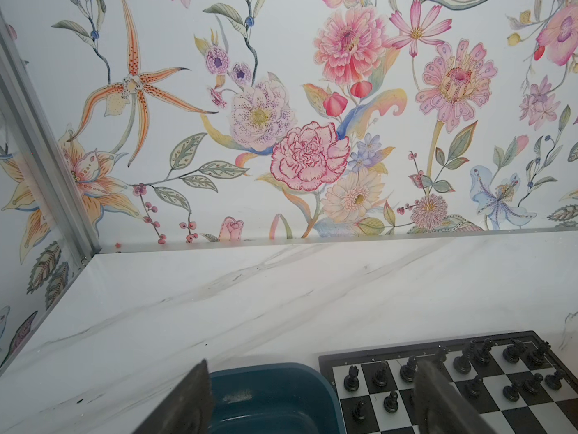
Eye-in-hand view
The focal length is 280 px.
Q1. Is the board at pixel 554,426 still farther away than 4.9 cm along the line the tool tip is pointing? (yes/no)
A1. Yes

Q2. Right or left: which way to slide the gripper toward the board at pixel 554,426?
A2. Right, that's it.

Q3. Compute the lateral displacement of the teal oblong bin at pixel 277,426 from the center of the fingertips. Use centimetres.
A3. 3.7 cm to the left, approximately.

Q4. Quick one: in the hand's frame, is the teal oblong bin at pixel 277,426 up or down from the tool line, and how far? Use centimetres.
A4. Move the gripper 23.4 cm down.

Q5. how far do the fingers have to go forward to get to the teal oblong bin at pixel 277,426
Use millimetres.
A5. Close to 115 mm.

